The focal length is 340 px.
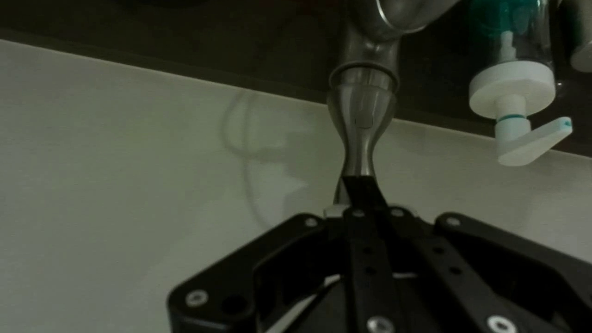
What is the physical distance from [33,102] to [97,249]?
0.163m

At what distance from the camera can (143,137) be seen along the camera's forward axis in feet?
1.074

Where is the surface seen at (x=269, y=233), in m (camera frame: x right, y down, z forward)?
(-0.010, 0.022, 0.115)

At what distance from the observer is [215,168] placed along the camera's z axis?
32.2 cm

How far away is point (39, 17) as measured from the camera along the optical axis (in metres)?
0.343

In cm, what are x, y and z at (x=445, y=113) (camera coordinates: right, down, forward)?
(14.7, -5.4, 33.8)

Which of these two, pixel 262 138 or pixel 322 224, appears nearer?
pixel 322 224

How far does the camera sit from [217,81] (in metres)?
0.346

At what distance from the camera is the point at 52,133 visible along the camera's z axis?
0.324m

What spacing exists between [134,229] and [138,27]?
0.668 feet

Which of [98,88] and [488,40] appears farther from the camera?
[98,88]

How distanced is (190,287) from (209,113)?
0.884 feet

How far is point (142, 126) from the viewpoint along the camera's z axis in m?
0.330

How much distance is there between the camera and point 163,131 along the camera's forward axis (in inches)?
13.00

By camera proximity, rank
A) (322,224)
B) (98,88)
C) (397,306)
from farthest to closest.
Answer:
(98,88), (322,224), (397,306)

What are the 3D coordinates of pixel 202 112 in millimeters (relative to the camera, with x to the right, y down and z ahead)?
(-95, -55, 338)

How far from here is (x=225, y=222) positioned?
0.309 m

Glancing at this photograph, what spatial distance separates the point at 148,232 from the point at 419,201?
0.254m

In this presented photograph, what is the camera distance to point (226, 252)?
30.2cm

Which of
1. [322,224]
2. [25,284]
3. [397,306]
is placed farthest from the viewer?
[25,284]

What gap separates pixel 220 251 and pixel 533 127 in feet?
1.056

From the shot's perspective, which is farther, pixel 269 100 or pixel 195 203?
pixel 269 100

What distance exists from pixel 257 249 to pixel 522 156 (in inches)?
8.82
